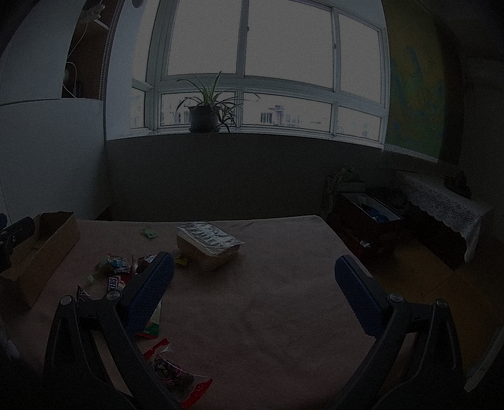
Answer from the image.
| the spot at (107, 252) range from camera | 0.310 m |
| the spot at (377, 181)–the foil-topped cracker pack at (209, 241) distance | 1.110 m |
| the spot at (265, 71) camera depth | 1.402 m |
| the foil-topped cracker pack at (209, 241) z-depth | 0.327 m |
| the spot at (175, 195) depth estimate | 0.870 m |
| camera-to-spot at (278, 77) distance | 1.438 m |
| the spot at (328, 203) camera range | 0.952 m |
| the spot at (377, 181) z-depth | 1.026 m |
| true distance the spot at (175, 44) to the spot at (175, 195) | 1.355 m |
